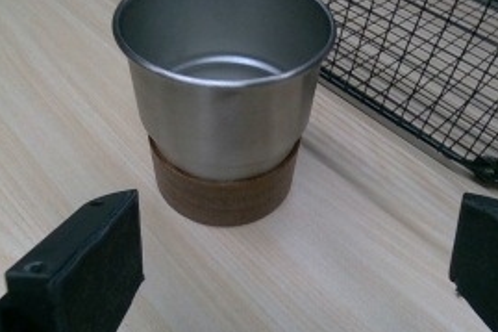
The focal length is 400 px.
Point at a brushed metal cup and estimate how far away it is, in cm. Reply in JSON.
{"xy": [226, 32], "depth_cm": 18.6}
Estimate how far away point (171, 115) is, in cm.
13.3
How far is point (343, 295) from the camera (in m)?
0.169
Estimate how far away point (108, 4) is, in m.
0.299
